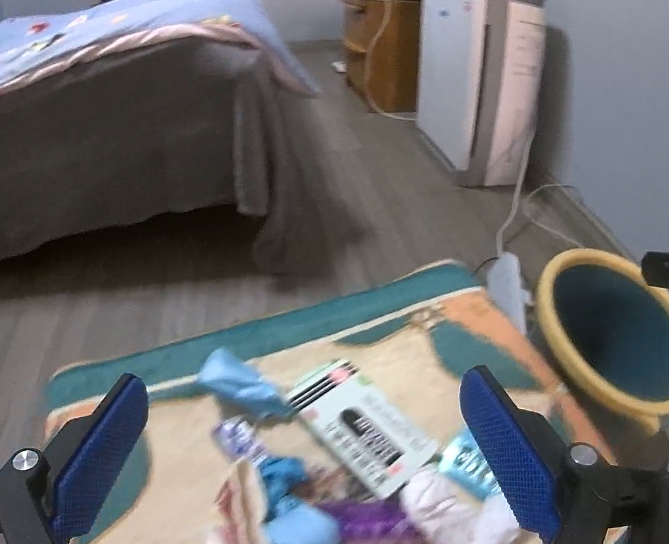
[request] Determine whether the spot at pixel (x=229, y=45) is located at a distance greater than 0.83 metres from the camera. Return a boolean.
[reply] false
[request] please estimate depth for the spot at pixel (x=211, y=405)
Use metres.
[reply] 0.340
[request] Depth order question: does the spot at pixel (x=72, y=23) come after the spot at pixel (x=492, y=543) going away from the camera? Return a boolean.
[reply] true
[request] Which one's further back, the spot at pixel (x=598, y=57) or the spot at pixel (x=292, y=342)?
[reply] spot at pixel (x=598, y=57)
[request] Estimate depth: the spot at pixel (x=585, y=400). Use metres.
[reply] 0.323
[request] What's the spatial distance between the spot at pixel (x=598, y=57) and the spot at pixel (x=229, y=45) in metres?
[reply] 0.858
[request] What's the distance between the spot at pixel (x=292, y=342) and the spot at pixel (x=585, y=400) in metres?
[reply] 0.310
